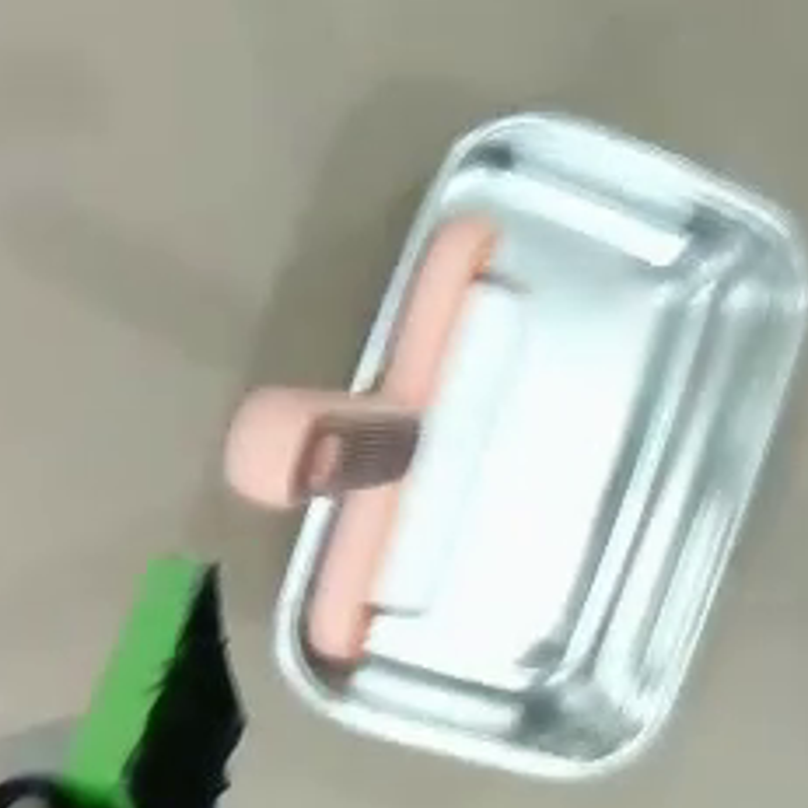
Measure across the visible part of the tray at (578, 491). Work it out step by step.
Real size ≈ 19.3 cm
Opposite edges: (443, 751), (654, 147)
Size in pixels = √((654 − 443)² + (751 − 147)²) = 640 px
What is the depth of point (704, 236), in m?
0.42
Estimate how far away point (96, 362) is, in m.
0.38
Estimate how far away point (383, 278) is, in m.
0.41
